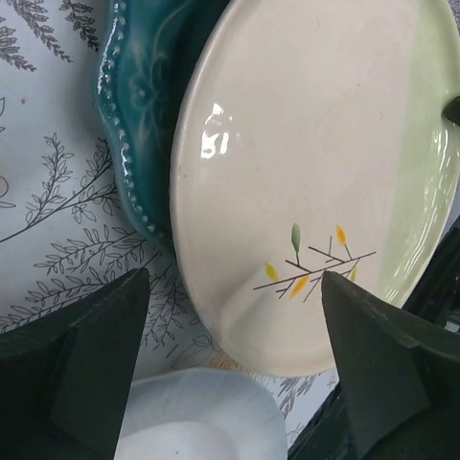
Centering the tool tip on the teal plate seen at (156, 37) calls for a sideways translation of 2.6 cm to the left.
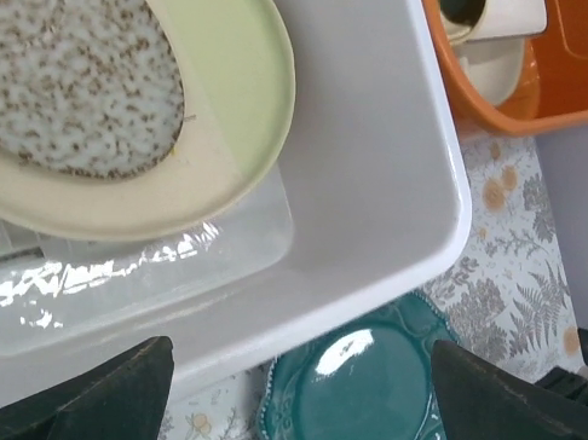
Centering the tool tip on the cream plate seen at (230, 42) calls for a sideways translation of 4.4 cm to the left.
